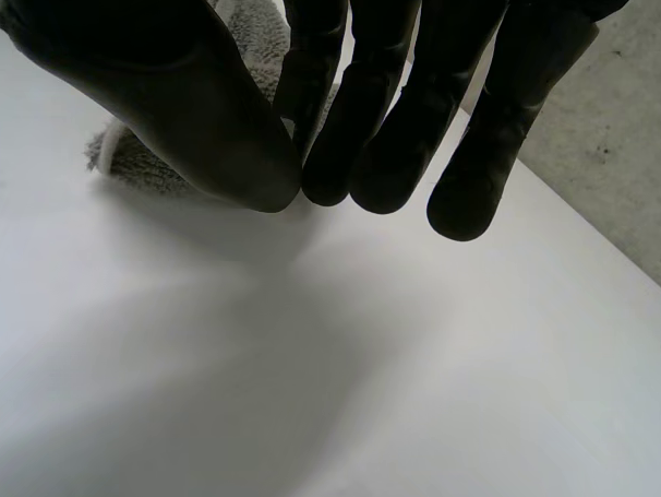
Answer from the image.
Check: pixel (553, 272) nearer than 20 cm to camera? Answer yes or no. No.
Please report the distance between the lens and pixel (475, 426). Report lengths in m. 0.201 m.
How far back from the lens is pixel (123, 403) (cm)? 13.5 cm.
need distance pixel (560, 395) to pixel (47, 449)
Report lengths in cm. 24.9 cm.
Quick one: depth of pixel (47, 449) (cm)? 12.0 cm.
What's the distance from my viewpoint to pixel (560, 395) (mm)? 248 mm.
